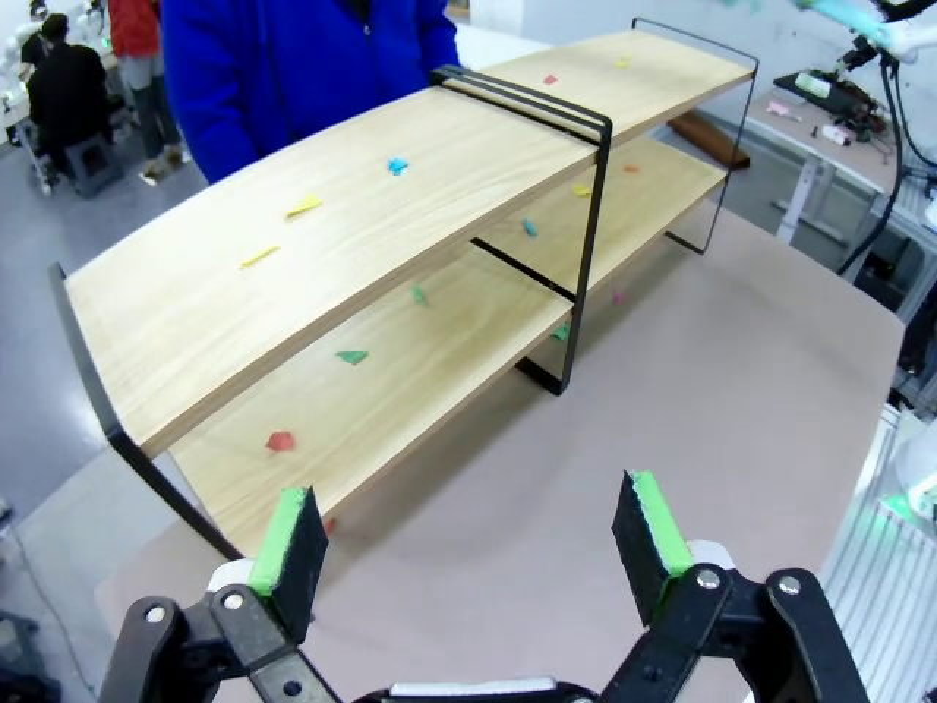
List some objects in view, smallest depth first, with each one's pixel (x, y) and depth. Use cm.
1. red paper scrap: [278, 441], 44.3 cm
2. gray stool: [94, 163], 283.7 cm

